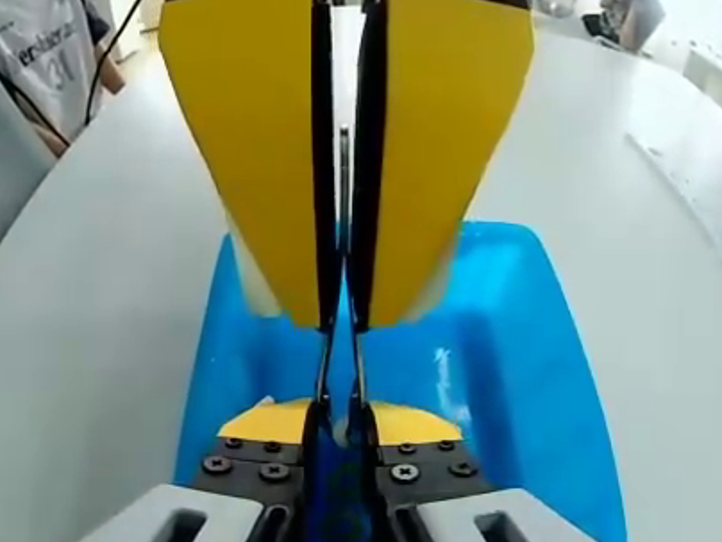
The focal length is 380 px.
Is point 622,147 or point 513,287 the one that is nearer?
point 513,287

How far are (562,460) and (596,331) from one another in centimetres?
9.5

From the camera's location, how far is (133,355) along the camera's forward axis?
15.1 centimetres

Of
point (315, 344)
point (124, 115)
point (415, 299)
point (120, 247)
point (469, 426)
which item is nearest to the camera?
point (415, 299)

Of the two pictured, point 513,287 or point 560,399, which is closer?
point 560,399

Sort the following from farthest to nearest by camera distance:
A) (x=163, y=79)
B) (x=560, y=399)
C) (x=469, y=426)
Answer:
(x=163, y=79) > (x=469, y=426) > (x=560, y=399)

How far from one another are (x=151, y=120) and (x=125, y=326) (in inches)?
8.79

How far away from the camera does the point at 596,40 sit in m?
1.399

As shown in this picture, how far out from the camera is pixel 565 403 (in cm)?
10.8

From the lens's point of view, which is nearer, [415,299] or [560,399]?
[415,299]

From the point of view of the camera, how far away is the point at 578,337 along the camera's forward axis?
108 mm

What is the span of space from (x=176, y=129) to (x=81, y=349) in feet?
0.678

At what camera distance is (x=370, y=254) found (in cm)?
5.0

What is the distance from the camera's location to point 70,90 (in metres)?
0.538

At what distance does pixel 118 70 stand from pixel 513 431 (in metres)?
0.982

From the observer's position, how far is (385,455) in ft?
0.259

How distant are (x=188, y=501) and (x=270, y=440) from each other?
0.029 m

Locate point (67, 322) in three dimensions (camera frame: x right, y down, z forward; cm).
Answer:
(-15.5, 3.2, 15.5)

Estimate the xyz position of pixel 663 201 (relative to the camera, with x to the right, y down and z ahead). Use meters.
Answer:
(0.268, -0.052, 0.250)

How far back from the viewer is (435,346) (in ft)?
0.533

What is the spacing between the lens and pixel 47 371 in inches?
5.37

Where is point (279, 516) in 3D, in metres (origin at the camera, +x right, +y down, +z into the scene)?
(-0.014, 0.046, 0.058)

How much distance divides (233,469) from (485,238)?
11.8 centimetres
